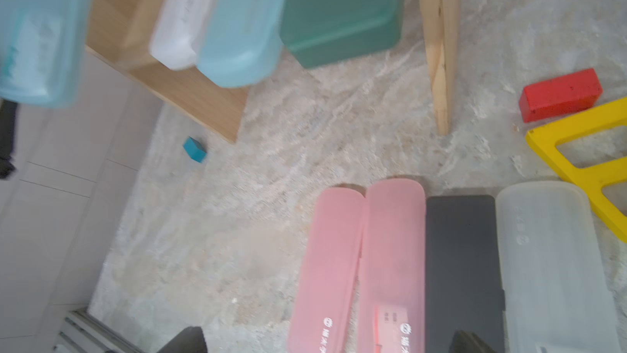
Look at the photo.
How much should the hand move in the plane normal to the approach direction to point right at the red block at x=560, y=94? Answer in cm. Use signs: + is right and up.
24.1, 5.2
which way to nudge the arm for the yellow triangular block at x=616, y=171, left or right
right
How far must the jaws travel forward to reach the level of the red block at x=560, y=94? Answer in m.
0.222
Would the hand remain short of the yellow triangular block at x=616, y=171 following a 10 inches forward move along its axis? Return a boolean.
false
